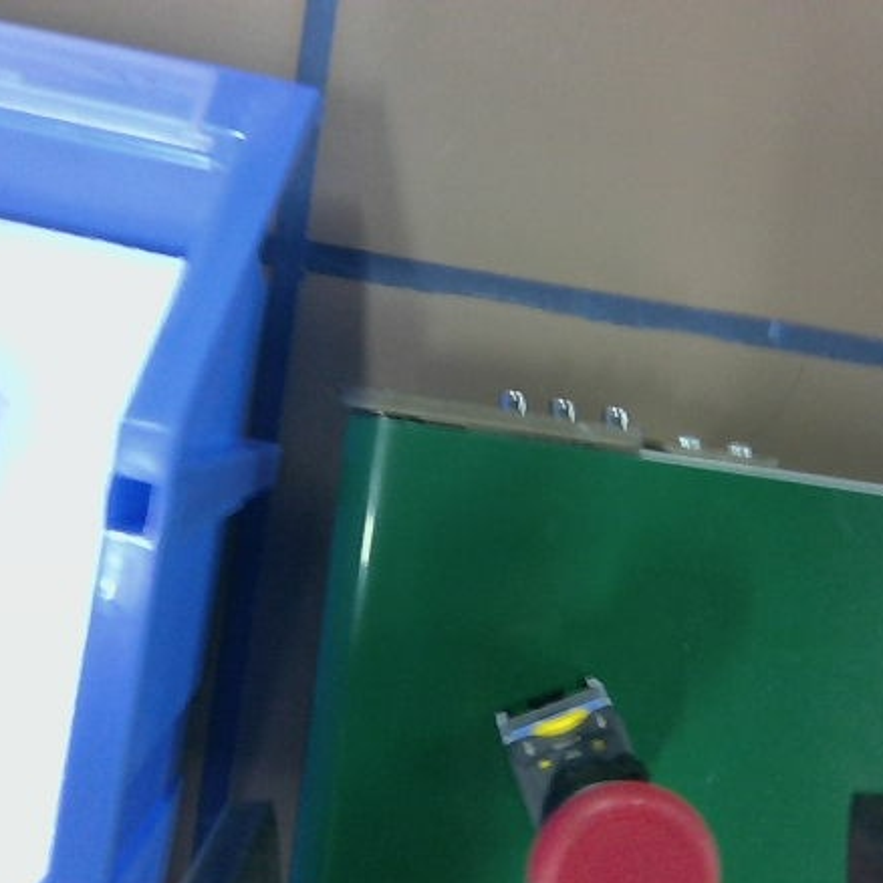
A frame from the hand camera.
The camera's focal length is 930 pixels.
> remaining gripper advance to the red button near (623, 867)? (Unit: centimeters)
Estimated 3.6 centimeters.
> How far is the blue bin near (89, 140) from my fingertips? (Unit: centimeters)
The blue bin near (89, 140) is 20.3 centimeters away.
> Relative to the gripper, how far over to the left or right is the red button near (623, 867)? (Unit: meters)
Roughly 0.017 meters right for the red button near (623, 867).
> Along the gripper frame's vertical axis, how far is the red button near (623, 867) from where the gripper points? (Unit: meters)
The up/down move of the end effector in its own frame that lines it up with the red button near (623, 867) is 0.028 meters down.
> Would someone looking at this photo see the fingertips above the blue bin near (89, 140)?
No.
